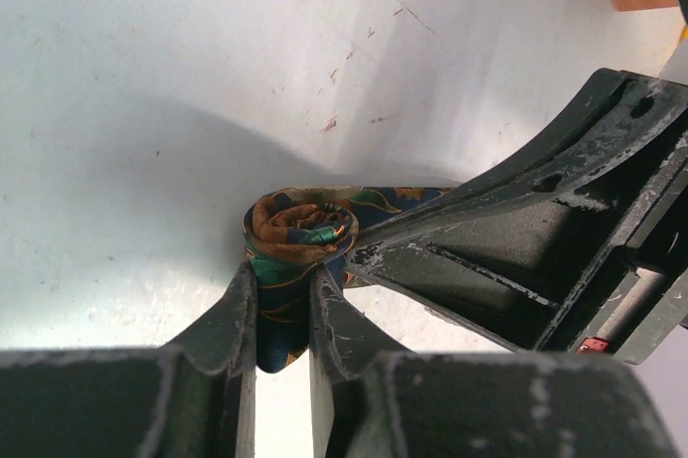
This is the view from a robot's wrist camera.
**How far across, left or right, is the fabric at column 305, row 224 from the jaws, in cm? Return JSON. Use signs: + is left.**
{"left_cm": -0.6}

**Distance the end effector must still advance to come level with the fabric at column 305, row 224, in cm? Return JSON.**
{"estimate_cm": 1.1}

